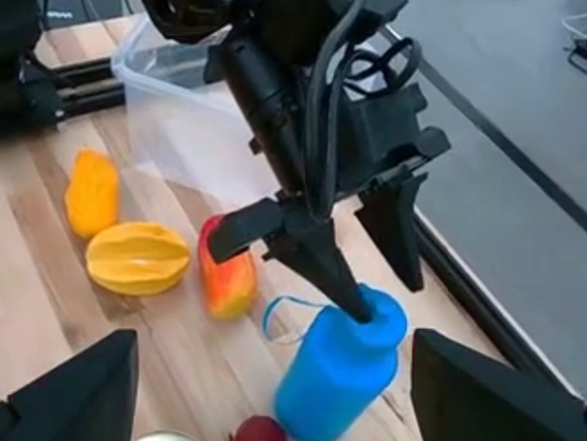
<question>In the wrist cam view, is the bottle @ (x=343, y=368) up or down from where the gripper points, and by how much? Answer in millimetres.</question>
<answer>175 down</answer>
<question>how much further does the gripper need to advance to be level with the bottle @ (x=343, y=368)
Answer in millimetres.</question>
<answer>280</answer>
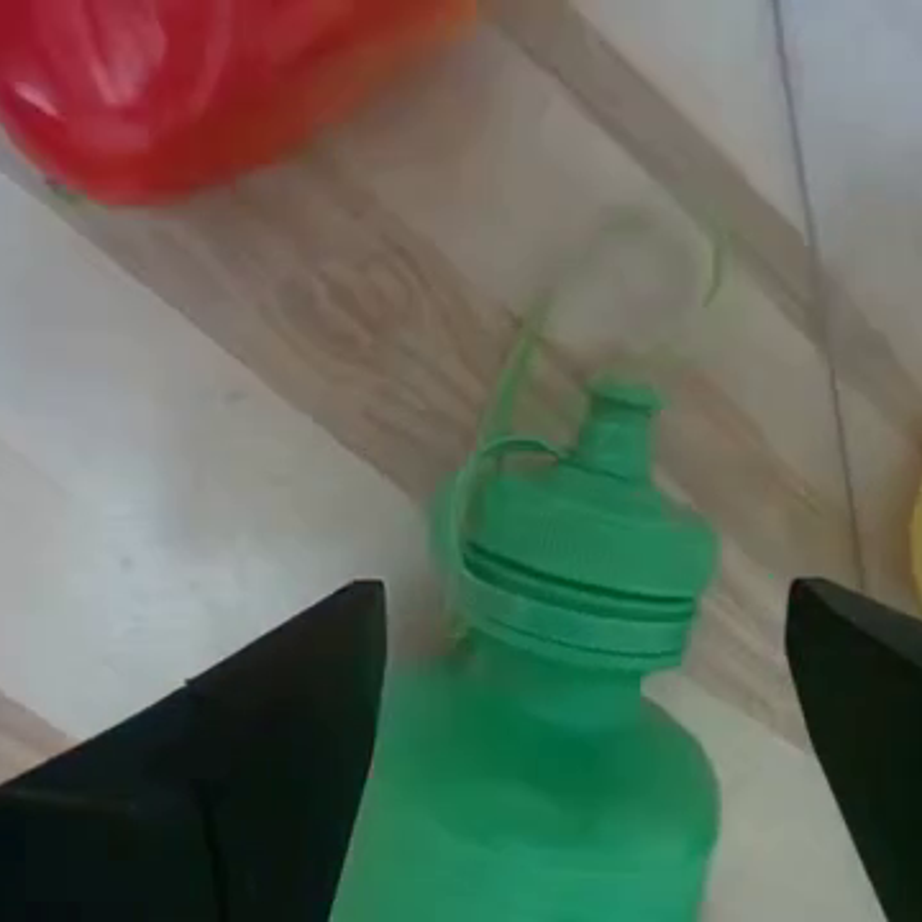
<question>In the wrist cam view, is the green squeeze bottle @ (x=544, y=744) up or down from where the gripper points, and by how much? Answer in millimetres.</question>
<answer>40 down</answer>
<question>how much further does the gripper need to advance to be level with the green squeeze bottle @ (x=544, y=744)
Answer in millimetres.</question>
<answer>24</answer>
